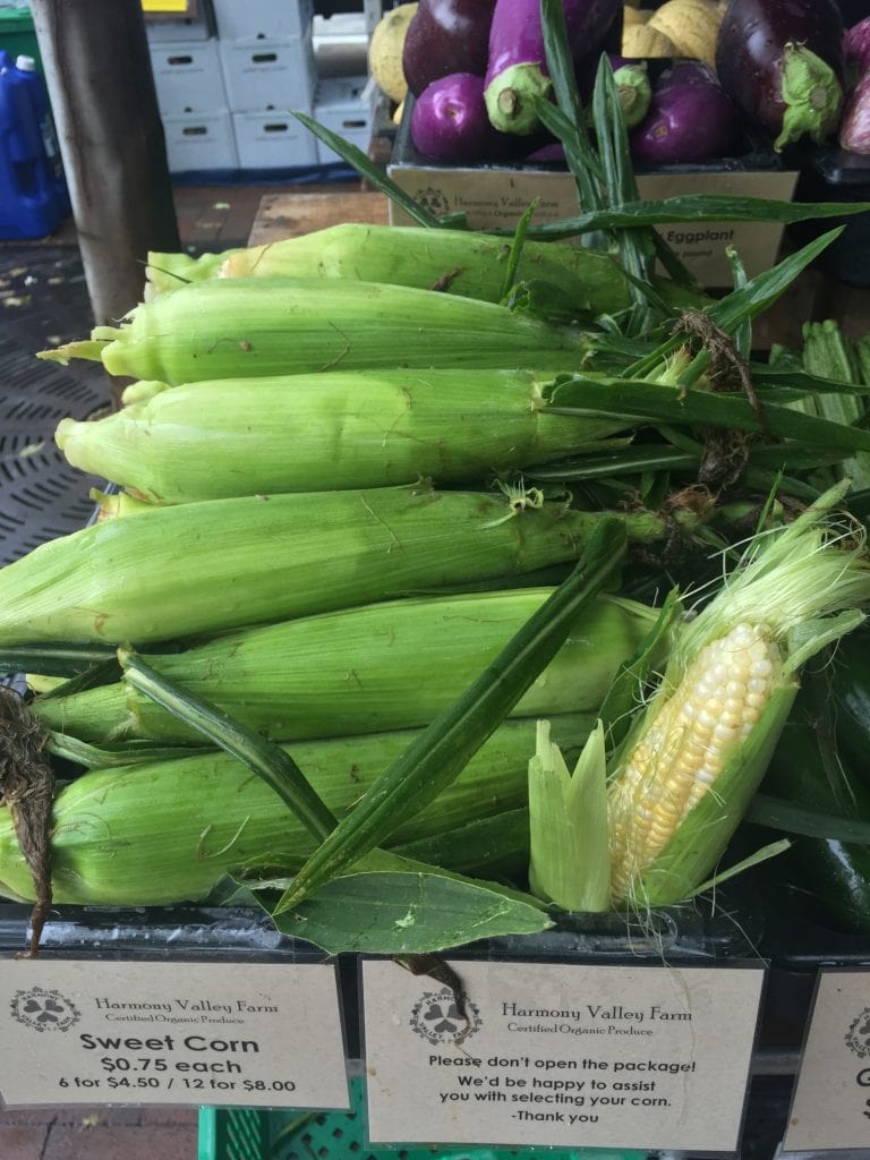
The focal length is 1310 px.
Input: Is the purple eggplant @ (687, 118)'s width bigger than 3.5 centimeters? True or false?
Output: true
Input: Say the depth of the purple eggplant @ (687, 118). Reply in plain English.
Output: The estimated depth of the purple eggplant @ (687, 118) from the camera is 81.1 centimeters.
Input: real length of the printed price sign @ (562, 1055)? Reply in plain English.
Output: The object referred to as the printed price sign @ (562, 1055) is roughly 13.9 centimeters long.
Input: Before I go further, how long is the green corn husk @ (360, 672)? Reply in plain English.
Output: The span of the green corn husk @ (360, 672) along its longest direction is 23.3 centimeters.
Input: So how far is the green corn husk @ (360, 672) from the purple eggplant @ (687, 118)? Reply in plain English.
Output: The actual distance between the green corn husk @ (360, 672) and the purple eggplant @ (687, 118) is close to 49.3 centimeters.
